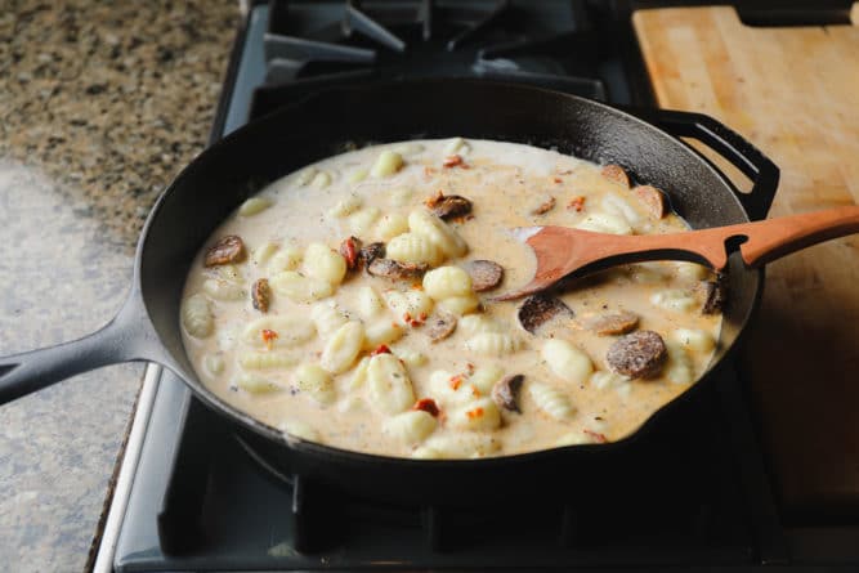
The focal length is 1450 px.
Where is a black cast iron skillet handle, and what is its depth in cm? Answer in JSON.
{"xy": [725, 150], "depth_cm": 77.0}
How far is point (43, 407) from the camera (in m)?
0.739
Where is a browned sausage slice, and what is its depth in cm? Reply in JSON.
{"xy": [396, 269], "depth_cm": 75.6}
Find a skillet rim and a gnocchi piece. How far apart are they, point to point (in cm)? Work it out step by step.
Skillet rim: pixel (380, 459), depth: about 60.0 cm
Gnocchi piece: pixel (457, 446), depth: about 66.8 cm
Gap in the image plane: about 3.3 cm
Depth gap = 66.8 - 60.0 = 6.8 cm
Total distance = sqrt(gap in the image plane^2 + depth gap^2) = sqrt(3.3^2 + 6.8^2) = 7.6 cm
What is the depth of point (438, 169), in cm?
84.7
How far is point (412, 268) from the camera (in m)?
0.756
